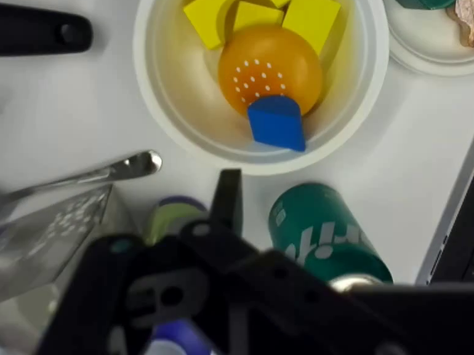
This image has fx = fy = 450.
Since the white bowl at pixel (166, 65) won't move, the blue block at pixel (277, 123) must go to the left in the image to meet it.
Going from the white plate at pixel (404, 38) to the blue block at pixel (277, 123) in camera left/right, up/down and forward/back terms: 9.4 centimeters left, 6.6 centimeters down and 5.6 centimeters back.
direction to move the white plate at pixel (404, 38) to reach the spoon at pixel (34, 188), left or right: left
